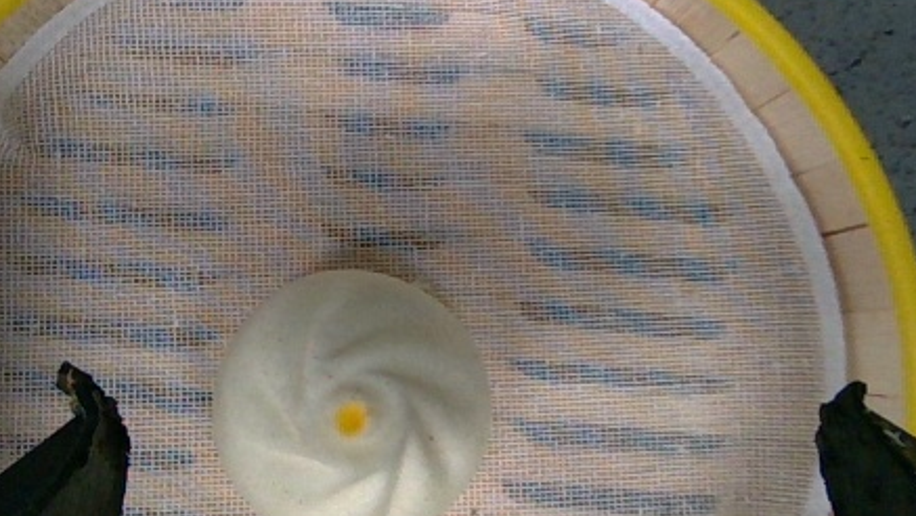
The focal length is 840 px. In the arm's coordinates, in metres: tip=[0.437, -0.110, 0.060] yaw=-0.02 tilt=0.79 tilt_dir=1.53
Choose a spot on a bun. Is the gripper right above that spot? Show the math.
Bun: at (351, 437)
Going straight down, the gripper lands at: (434, 433)
Gap right in the picture ≈ -0.015 m
Gap up in the picture ≈ 0.000 m
Picture right, in the arm's axes = (cos(yaw), sin(yaw)) = (cos(-0.02), sin(-0.02)) = (1.000, -0.020)
Picture up, in the arm's axes = (-sin(yaw), cos(yaw)) = (0.020, 1.000)
Move = gap right × picture right + gap up × picture up = -0.015 × (1.000, -0.020) + 0.000 × (0.020, 1.000) = (-0.015, 0.000) m
New position = tip + move = (0.437, -0.110) + (-0.015, 0.000) = (0.422, -0.110) m
Length of the move = √((-0.015)² + 0.000²) = 0.015 m
Lined up (within 0.02 m)? 0.015 < 0.02, so yes
